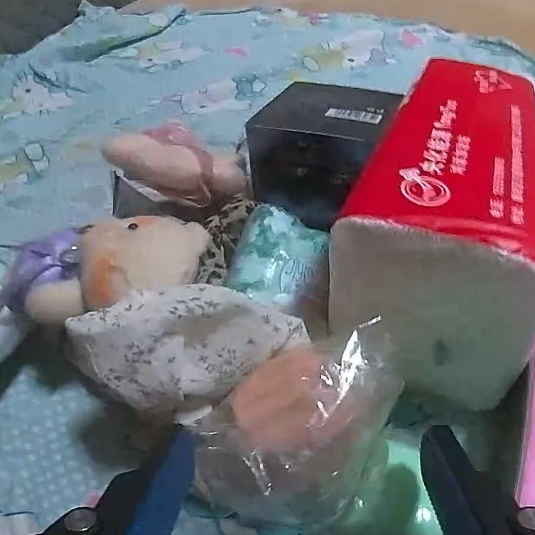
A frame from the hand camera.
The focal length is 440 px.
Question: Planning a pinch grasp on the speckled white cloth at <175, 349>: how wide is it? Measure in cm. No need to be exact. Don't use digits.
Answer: four centimetres

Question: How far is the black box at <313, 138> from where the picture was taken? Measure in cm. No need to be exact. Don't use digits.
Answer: twenty-one centimetres

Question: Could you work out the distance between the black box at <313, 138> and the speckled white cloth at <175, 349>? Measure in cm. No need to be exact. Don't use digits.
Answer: fourteen centimetres

